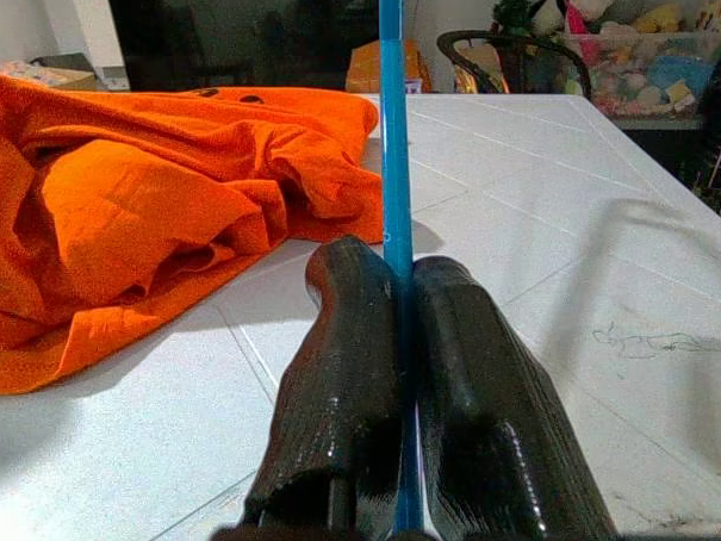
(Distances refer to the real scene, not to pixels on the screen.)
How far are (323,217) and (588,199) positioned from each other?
21.6cm

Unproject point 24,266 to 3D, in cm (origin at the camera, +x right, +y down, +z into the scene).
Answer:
(-15.5, -0.2, 22.3)

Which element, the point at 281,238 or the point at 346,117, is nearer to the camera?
the point at 281,238

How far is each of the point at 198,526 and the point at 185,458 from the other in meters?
0.028

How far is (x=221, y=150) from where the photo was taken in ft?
0.975

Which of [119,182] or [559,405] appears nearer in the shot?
[559,405]

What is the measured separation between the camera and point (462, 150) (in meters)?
0.479

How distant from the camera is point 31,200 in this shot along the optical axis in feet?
0.794

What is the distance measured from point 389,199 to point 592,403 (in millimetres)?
153

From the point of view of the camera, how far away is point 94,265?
22.8 cm

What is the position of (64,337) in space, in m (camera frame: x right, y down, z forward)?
(-0.137, 0.031, 0.224)

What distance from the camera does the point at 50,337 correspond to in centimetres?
22.3

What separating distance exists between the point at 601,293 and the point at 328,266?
0.235 metres

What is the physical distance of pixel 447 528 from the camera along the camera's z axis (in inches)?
2.64

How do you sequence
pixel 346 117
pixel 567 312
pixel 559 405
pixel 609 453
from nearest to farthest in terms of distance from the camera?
pixel 559 405, pixel 609 453, pixel 567 312, pixel 346 117

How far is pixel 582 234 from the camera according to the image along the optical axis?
1.081 feet

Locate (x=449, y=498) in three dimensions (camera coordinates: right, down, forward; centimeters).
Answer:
(1.2, 3.1, 6.6)

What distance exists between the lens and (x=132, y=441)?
18.4 cm

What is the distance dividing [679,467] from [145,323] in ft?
0.749

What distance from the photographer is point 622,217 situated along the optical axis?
1.154 feet

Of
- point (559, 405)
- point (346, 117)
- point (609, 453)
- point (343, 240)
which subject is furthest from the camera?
point (346, 117)

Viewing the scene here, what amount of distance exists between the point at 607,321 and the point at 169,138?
0.268 meters

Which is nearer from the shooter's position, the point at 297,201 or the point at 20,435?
the point at 20,435
